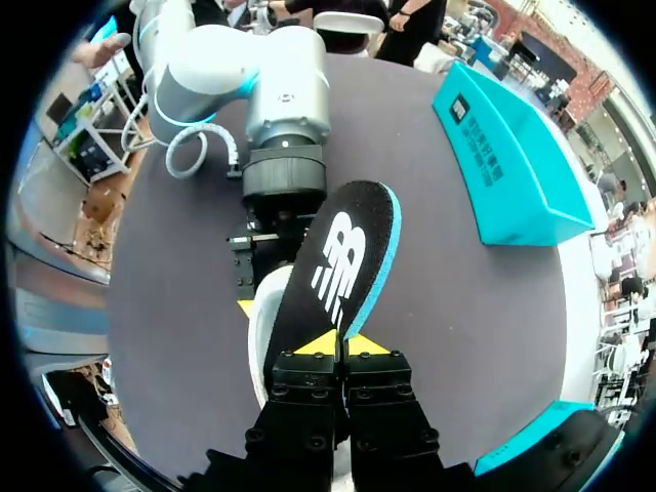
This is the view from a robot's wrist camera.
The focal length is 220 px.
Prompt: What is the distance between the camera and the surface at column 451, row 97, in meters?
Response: 0.32 m

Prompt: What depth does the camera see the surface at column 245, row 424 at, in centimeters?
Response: 19 cm

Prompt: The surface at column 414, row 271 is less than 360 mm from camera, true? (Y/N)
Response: Y

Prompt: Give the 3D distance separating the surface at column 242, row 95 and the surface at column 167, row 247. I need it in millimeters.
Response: 230 mm

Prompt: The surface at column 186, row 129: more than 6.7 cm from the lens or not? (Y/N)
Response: Y

